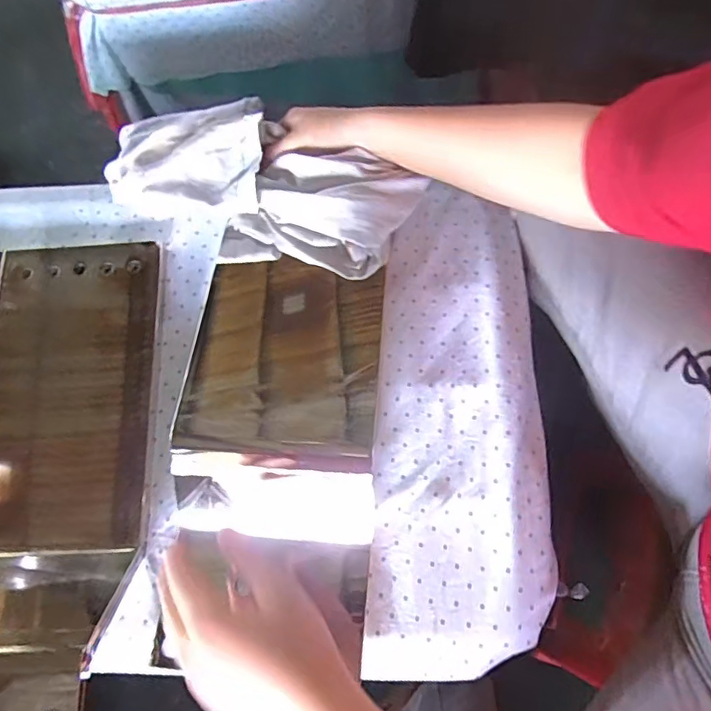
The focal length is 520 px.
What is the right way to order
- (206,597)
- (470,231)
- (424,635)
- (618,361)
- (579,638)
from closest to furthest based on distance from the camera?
(206,597) < (424,635) < (618,361) < (470,231) < (579,638)

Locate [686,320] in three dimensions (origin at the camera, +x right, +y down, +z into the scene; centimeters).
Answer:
(25.1, -2.7, 39.3)

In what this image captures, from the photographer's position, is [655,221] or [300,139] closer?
[655,221]

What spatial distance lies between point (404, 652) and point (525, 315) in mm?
279

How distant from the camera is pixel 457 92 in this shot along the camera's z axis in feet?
2.536

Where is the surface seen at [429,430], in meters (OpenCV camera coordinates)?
(0.060, 0.061, 0.422)

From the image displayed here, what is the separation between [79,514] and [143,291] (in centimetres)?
19.6

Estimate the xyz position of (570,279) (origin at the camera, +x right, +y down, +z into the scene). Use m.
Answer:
(0.181, -0.064, 0.438)

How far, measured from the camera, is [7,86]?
100.6 cm

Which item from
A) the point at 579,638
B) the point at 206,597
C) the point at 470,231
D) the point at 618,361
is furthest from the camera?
the point at 579,638

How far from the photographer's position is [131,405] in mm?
446

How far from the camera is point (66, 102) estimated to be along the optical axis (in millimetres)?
1063

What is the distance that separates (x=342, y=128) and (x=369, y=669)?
1.371 ft

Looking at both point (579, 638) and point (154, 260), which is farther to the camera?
point (579, 638)

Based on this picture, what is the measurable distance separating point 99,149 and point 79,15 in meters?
0.491

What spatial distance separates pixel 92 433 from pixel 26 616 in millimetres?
137

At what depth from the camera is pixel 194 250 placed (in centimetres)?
48.9

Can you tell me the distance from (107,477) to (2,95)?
0.964 m

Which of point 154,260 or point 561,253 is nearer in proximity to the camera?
point 561,253

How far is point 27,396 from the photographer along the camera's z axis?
17.32 inches

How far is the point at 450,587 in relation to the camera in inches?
15.08

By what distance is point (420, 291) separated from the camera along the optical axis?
0.455 metres

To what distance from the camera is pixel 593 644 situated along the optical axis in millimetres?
539
